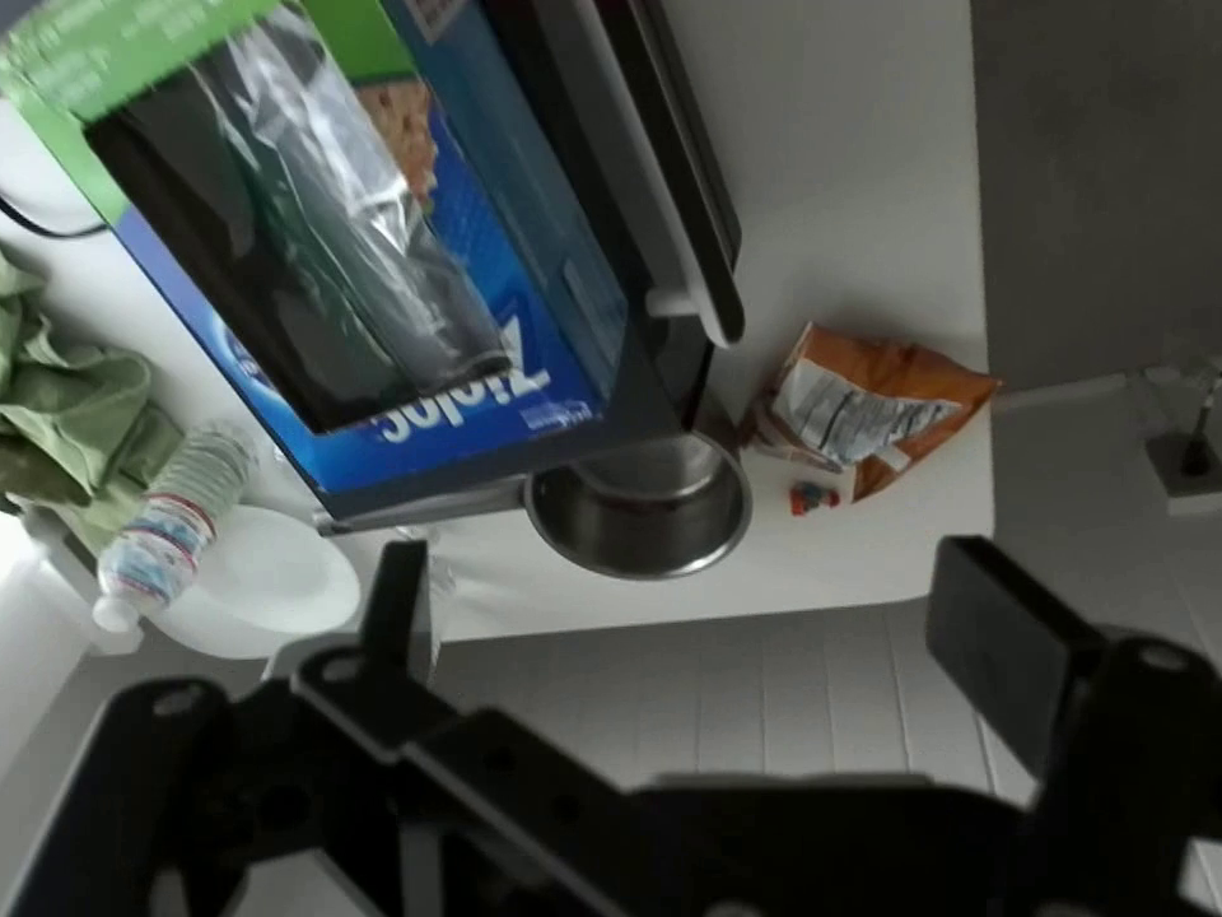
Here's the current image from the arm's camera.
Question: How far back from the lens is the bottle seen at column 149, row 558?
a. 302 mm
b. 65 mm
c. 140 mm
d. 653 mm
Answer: d

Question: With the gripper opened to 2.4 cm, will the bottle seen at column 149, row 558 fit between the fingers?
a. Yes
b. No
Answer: b

